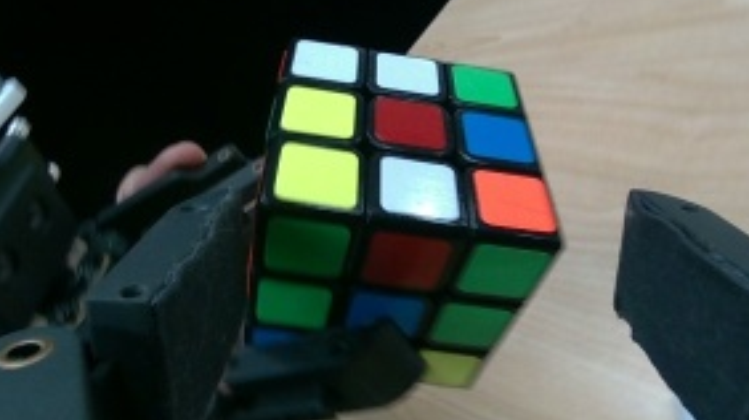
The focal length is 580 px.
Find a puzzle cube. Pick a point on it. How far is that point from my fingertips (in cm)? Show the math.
Where the fingertips would meet: pixel (428, 224), depth ≈ 11.2 cm
Puzzle cube: pixel (410, 229), depth ≈ 11.4 cm
Forward = object depth − fingertip depth = 11.4 − 11.2 = 0.2 cm
Right of the fingertips ≈ -0.3 cm
Down from the fingertips ≈ 0.1 cm
Distance = √(forward² + right² + down²) = √(0.2² + (-0.3)² + 0.1²) = 0.4 cm
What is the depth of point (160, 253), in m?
0.072
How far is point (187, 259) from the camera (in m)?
0.072
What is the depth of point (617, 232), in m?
0.270
